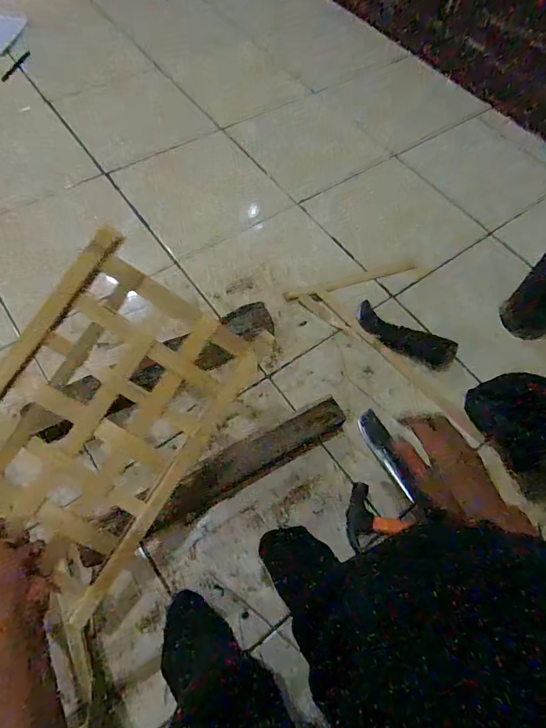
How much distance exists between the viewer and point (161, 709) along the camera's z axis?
0.49 metres

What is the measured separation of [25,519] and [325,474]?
0.39 m

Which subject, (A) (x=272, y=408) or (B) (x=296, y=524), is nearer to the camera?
(B) (x=296, y=524)

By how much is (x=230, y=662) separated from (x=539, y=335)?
2.349ft

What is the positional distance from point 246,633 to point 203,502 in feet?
0.57

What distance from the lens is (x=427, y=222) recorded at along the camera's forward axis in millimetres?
888

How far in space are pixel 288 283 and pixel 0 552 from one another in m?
0.59

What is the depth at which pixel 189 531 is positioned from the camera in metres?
0.59

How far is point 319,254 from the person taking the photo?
82.8 centimetres

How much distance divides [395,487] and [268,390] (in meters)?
0.25

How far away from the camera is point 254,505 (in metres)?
0.61

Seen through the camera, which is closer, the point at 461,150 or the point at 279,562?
the point at 279,562

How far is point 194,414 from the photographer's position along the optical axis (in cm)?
64.4

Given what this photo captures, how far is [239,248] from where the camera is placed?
0.82 meters

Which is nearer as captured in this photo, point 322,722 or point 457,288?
point 322,722

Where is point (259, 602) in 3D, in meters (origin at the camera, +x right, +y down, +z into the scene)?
(-0.018, 0.317, 0.554)

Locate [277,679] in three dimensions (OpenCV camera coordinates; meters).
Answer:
(0.005, 0.384, 0.508)

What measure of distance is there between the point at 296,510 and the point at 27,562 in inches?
13.37

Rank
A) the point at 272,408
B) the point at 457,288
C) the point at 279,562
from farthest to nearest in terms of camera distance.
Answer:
1. the point at 457,288
2. the point at 272,408
3. the point at 279,562

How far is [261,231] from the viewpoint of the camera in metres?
0.84

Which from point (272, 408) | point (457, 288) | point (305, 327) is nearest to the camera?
point (272, 408)

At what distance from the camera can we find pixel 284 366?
71.4 cm

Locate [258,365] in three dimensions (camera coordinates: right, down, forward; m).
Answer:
(-0.025, 0.003, 0.703)
